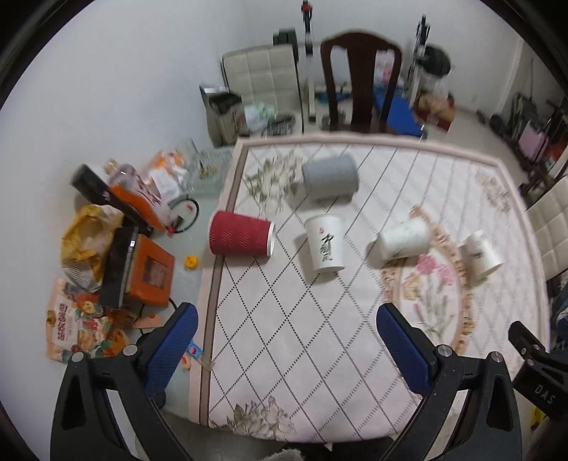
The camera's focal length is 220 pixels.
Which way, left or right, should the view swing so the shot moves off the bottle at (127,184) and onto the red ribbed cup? right
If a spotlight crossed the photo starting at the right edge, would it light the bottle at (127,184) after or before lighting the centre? after
